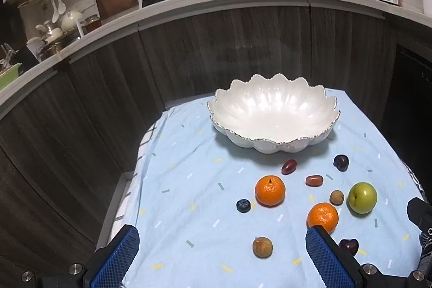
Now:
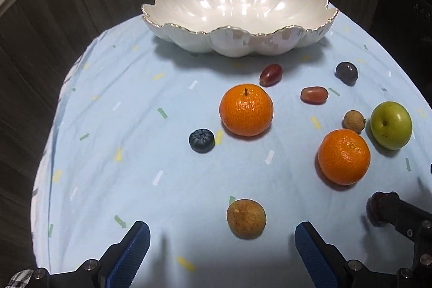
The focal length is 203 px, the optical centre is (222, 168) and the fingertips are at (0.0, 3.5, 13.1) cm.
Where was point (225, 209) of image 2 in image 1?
[252, 242]
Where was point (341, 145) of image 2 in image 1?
[318, 212]
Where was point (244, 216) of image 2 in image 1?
[261, 244]
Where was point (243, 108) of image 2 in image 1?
[267, 190]
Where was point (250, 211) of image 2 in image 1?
[264, 242]
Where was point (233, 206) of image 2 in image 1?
[256, 239]
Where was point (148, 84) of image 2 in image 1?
[211, 165]
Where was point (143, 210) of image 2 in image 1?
[205, 239]
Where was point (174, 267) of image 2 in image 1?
[219, 269]
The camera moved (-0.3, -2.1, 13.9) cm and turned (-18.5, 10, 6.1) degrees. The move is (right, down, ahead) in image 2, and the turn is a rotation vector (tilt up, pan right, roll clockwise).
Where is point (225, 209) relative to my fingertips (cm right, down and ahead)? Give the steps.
Match in image 1: (252, 242)
Lens distortion: too large to triangulate
Estimated depth ≈ 15.3 cm
Right of the camera = (x - centre x) × depth / focal length = (225 - 222) × 15.3 / 203 = 0.2 cm
Down from the camera = (y - centre y) × depth / focal length = (209 - 168) × 15.3 / 203 = 3.1 cm
From the fingertips = (right, down, depth) - fingertips = (0.2, 3.1, 15.3) - (0.0, 3.5, 13.1) = (0.2, -0.4, 2.2) cm
Between the fingers? no
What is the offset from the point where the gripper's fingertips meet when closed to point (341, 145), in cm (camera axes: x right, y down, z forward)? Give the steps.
Match in image 1: (318, 212)
Lens distortion: noticeable, but triangulation still works here
Without the rotation = (318, 212) rotated by (18.5, -10, -6.1) degrees = (277, 137)
Shift in x = 277 - 341 = -64 px
Pixels from centre = 277 - 222 = 55 px
Depth = (focal length × move right - pixels from centre × move ahead) / shift = (203 × (-0.3) - 55 × 13.9) / (-64) = (-60.9 - 764.5) / (-64) = -825.4 / (-64) = 12.9 cm
Right of the camera ≈ 8.7 cm
Down from the camera ≈ -1.7 cm
From the fingertips = (right, down, depth) - fingertips = (8.7, -1.7, 12.9) - (0.0, 3.5, 13.1) = (8.7, -5.2, -0.2) cm
Between the fingers? no
